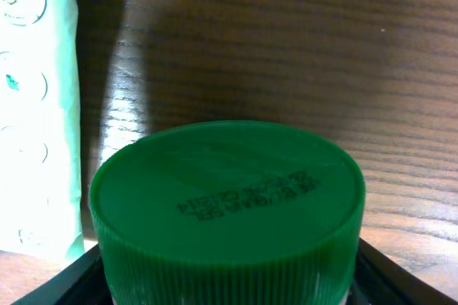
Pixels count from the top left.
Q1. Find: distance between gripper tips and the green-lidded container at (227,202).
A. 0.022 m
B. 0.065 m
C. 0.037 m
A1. C

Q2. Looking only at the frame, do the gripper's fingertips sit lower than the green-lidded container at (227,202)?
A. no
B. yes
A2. B

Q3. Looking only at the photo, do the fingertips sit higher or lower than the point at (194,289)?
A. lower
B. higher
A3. B

